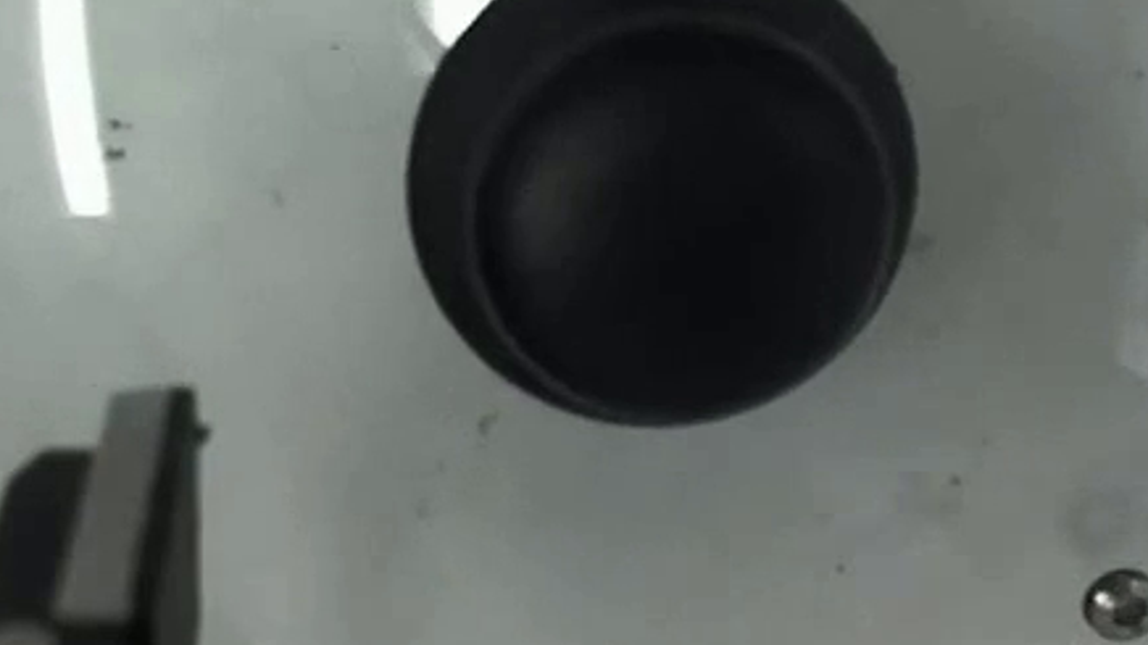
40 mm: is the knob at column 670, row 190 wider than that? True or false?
True
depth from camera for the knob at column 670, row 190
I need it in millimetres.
210 mm
